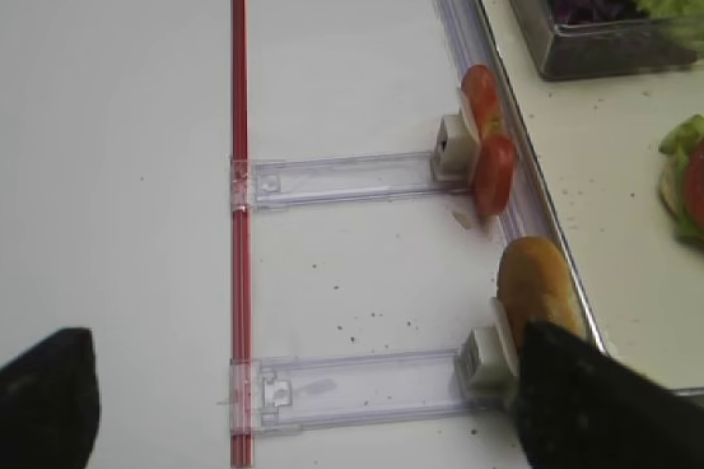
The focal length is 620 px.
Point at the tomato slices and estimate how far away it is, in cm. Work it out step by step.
Location: (488, 142)
Edges: (483, 67), (499, 212)
Size in the image = sqrt((499 - 483)^2 + (212 - 67)^2) = 146 px
True size: about 9.0 cm
Depth = focal length * true size / size in the image = 620 * 9.0 / 146 = 38.2 cm
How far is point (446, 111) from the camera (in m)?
0.43
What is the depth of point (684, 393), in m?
0.32
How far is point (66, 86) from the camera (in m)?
0.47
